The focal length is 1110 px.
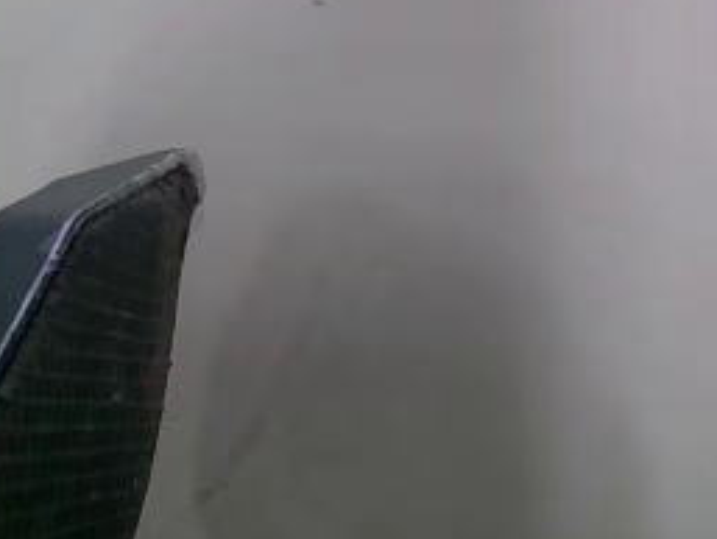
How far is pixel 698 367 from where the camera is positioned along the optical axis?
0.107 meters

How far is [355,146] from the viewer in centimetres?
12.2

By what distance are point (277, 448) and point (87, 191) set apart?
35mm

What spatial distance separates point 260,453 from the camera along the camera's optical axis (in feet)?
0.354

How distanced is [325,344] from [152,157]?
0.030 meters

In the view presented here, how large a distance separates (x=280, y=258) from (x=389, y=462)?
2.4 cm

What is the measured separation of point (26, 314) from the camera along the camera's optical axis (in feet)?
0.227

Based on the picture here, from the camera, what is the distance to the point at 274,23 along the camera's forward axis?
12.9cm

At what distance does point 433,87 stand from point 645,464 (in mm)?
47

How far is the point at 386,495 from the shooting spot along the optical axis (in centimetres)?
10.5

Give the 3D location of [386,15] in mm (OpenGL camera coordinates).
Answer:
(3, 30, -129)

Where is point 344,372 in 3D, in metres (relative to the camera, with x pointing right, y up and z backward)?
(-0.001, -0.010, -0.111)

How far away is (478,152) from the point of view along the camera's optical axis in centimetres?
12.0

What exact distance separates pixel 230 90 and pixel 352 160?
17mm

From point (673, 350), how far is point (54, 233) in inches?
2.43

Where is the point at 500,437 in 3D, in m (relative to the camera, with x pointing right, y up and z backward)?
(0.014, -0.016, -0.107)

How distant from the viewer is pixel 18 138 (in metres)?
0.126

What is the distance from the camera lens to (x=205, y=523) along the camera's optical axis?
10.5 centimetres
